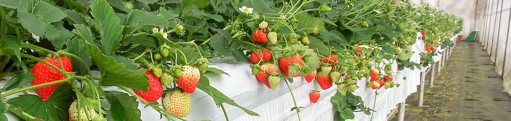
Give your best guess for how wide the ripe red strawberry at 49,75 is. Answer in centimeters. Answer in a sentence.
It measures about 2.8cm.
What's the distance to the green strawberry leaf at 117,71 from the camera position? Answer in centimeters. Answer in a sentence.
The depth is 43.6cm.
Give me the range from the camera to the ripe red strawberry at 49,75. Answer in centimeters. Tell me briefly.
Estimated at 46.7cm.
